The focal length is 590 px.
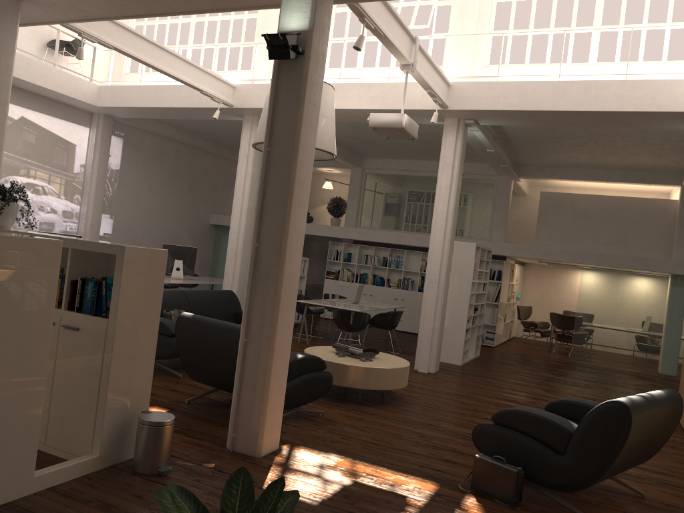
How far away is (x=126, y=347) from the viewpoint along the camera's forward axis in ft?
16.9

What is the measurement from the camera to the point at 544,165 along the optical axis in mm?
16934

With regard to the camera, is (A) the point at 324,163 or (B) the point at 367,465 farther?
(A) the point at 324,163

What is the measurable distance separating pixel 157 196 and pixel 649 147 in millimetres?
13458

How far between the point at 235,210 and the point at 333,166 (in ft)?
22.6

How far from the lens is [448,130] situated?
457 inches

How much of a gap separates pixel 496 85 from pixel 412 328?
8.97 m

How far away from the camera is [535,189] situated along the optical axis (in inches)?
822

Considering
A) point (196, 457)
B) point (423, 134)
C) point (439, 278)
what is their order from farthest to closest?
point (423, 134)
point (439, 278)
point (196, 457)

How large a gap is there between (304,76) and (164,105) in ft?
29.2

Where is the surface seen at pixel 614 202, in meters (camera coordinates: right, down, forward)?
(7.68, -1.54, 16.71)

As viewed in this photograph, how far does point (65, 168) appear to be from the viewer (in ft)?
49.2

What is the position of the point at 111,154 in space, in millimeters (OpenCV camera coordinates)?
(-6341, -2807, 16322)

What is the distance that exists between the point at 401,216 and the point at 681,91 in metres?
10.2

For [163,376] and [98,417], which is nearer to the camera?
[98,417]

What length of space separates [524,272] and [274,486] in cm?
1918

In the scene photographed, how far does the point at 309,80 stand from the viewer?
5822 mm

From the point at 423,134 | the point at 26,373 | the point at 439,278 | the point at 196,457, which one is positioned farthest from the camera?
the point at 423,134

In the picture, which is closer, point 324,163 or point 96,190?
point 96,190

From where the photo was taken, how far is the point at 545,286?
67.5 ft

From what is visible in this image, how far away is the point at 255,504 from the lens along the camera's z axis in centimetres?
280

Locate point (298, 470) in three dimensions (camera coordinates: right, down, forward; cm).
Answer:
(-41, 201, 557)

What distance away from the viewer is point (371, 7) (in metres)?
7.42
